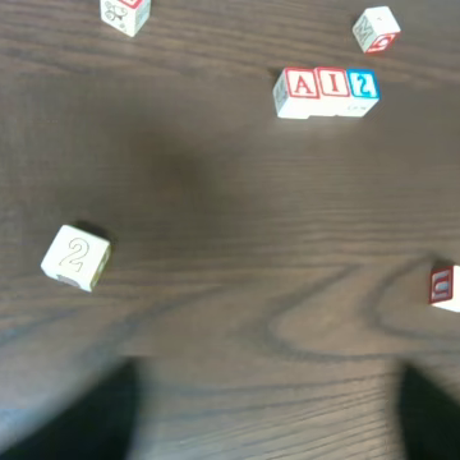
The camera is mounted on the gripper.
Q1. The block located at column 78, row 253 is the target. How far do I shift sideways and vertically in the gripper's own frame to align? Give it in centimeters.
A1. Move 11.4 cm to the left and 5.2 cm down.

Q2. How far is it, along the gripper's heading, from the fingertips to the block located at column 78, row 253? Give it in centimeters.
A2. 15.1 cm in the pointing direction.

